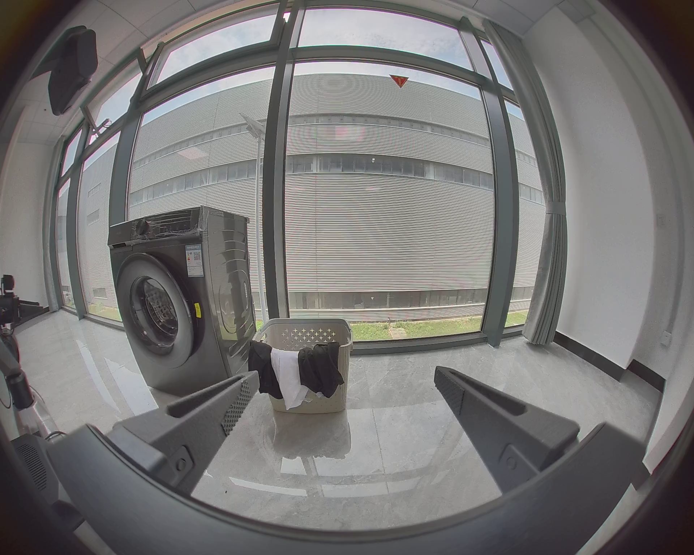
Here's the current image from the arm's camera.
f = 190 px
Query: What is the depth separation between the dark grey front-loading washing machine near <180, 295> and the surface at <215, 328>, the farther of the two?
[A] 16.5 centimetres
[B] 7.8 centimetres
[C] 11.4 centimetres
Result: [B]
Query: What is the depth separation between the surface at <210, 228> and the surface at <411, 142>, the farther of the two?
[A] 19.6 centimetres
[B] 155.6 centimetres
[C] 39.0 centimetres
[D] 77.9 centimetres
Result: [C]
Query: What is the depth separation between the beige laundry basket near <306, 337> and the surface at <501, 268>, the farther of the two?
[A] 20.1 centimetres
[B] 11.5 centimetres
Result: [A]
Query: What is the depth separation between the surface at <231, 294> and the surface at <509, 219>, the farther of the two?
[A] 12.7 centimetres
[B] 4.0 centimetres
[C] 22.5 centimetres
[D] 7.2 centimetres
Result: [C]
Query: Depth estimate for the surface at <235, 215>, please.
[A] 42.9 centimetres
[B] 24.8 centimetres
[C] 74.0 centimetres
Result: [C]
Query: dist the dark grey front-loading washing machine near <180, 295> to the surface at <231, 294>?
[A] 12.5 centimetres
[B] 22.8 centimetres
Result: [B]
